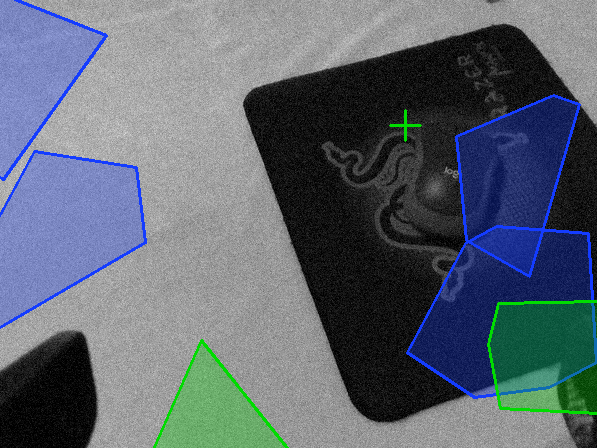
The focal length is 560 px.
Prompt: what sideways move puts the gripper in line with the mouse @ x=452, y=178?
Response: 0.095 m right

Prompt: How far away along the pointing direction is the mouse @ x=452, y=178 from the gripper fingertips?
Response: 0.248 m

